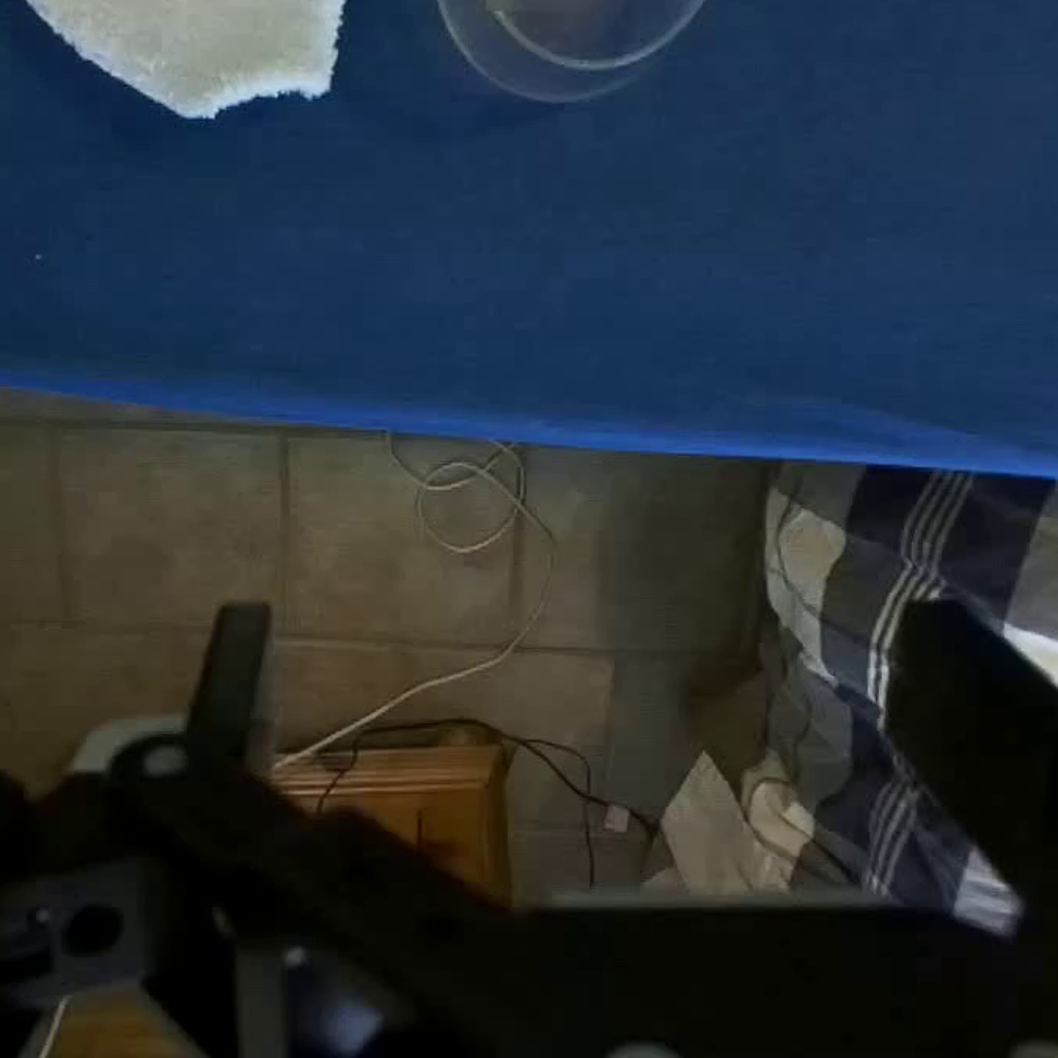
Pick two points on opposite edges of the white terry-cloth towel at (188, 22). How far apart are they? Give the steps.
Real size ≈ 11.1 cm
Edges: (46, 22), (338, 22)
Size in pixels = 338 − 46 = 292 px
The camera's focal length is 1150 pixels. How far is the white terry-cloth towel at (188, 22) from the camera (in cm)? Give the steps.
Distance from the camera = focal length × real size ÷ size in pixels = 1150 × 11.1 ÷ 292 = 43.7 cm
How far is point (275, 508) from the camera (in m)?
1.42
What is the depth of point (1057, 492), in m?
0.76
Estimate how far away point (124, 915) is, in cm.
11.5
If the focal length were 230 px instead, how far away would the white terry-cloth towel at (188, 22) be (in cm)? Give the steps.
Distance from the camera = focal length × real size ÷ size in pixels = 230 × 11.1 ÷ 292 = 8.7 cm
